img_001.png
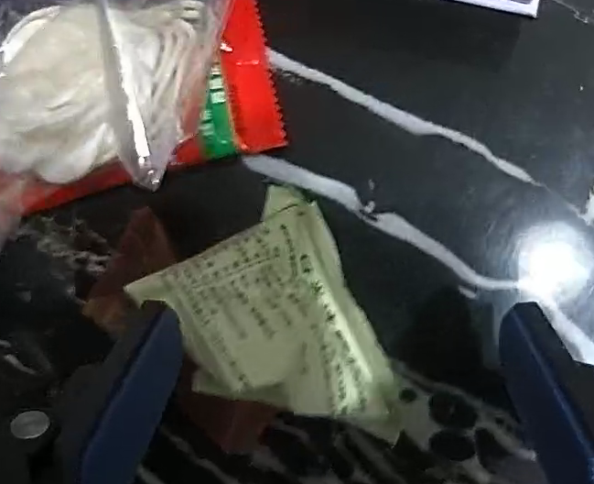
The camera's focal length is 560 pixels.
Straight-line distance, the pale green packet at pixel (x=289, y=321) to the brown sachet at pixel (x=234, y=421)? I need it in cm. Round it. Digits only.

4

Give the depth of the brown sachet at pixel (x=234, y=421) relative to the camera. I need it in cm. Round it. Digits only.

16

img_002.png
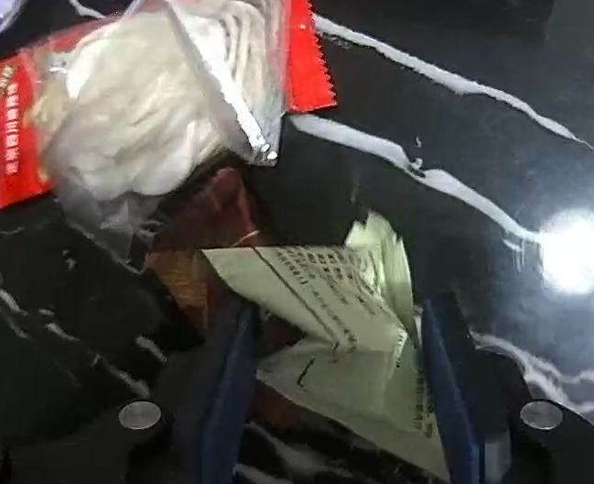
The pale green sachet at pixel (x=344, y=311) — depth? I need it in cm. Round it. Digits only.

12

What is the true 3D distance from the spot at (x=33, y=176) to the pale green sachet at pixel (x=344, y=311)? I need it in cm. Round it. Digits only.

13

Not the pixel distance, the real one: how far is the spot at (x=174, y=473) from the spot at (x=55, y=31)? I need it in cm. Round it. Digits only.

18

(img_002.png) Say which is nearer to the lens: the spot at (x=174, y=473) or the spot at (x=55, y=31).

spot at (x=174, y=473)

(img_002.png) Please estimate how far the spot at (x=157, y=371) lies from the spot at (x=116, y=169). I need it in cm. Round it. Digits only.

6

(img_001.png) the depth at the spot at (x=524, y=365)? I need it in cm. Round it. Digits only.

10

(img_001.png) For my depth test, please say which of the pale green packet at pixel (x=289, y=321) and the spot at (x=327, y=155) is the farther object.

spot at (x=327, y=155)

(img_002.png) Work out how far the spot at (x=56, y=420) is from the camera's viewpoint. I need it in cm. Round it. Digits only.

19

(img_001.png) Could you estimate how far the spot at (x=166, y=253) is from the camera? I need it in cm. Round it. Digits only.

16

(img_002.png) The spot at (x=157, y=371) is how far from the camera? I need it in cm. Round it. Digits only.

17

